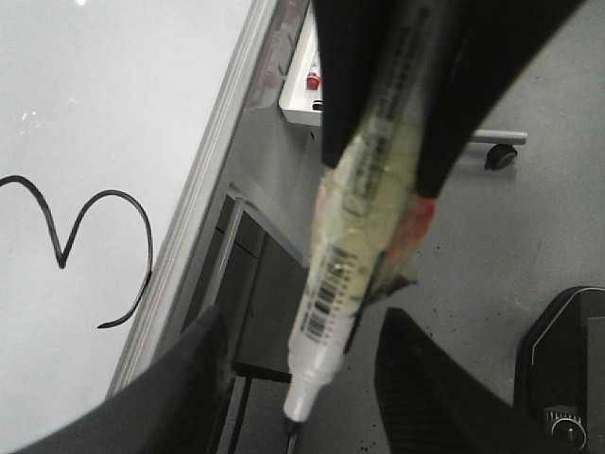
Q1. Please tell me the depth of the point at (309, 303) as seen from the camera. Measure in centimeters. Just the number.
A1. 10.7

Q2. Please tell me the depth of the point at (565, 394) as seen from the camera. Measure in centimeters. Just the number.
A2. 76.3

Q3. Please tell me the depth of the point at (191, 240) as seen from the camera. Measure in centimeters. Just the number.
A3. 29.1

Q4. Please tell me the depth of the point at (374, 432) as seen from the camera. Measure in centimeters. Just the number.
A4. 95.8

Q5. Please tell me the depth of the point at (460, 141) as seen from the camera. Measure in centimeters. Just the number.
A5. 8.8

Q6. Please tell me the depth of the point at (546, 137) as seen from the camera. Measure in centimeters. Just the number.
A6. 110.7

